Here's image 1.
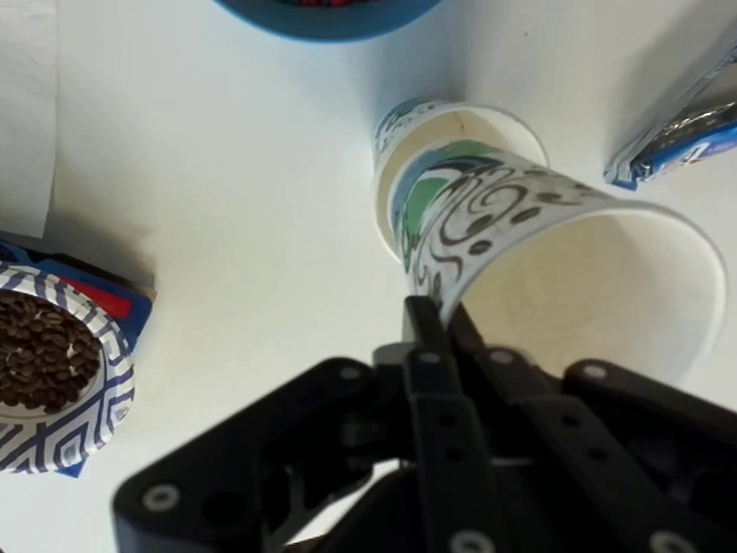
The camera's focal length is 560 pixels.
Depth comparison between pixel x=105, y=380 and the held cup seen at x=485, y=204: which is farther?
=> Pixel x=105, y=380
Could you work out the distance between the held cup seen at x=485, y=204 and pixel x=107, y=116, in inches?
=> Roughly 10.8 inches
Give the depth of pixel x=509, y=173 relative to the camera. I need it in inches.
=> Roughly 7.3 inches
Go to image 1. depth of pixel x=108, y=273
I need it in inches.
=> Roughly 14.7 inches
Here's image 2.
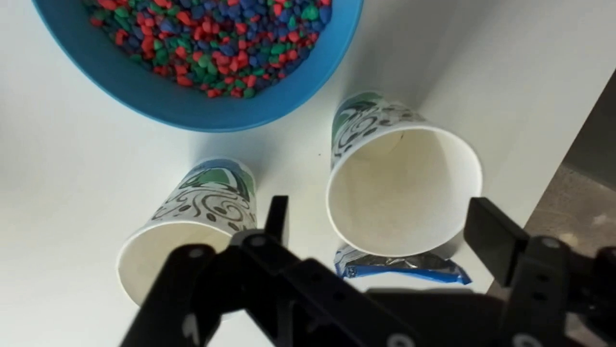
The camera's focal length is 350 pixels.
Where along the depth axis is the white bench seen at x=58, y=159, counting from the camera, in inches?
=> Roughly 11.7 inches
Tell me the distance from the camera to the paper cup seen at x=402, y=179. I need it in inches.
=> Roughly 10.6 inches
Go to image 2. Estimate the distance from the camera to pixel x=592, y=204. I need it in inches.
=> Roughly 51.7 inches
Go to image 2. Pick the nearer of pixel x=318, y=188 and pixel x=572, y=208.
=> Pixel x=318, y=188
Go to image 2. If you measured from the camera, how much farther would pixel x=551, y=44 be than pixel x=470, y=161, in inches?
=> Roughly 2.9 inches
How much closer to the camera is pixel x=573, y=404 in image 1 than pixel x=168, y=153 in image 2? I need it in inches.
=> 7.7 inches
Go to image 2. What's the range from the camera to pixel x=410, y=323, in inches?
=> Roughly 3.3 inches
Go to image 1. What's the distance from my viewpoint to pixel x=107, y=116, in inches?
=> Roughly 13.5 inches
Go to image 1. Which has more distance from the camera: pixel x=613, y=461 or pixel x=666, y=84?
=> Pixel x=666, y=84
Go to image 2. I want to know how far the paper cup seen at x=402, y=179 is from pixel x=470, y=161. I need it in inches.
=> Roughly 3.0 inches
